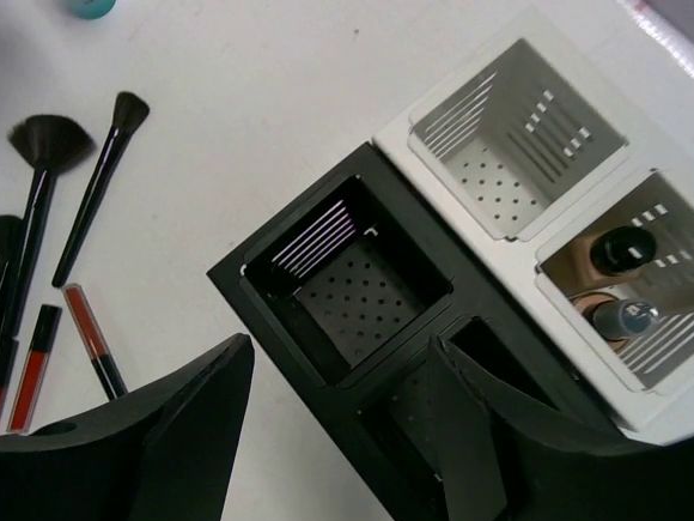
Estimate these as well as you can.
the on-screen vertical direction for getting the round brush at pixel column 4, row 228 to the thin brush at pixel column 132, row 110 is up
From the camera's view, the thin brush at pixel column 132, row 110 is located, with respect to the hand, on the left.
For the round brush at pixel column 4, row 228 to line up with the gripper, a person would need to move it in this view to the right.
